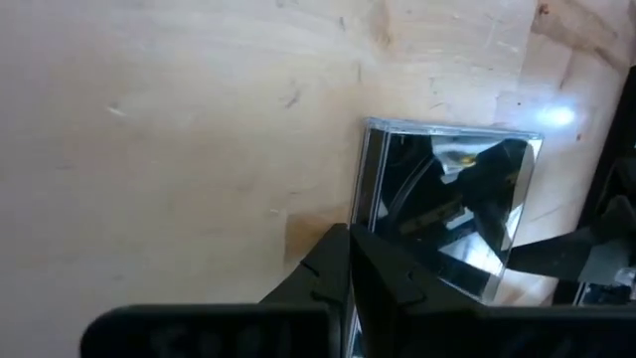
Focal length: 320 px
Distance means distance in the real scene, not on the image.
Euclidean the spot at (442,196)–the spot at (349,222): 5.5 cm
Euclidean the spot at (574,195)–the spot at (152,81): 39.0 cm
Euclidean the spot at (552,96)–the spot at (493,210): 9.0 cm
the spot at (552,96) camera depth: 20.4 cm
depth to the spot at (349,222): 10.8 cm
depth offset the spot at (442,196) relative to the spot at (152,81): 8.0 cm
camera depth of the spot at (493,210): 18.2 cm
the spot at (75,318) depth (from camera): 6.3 cm
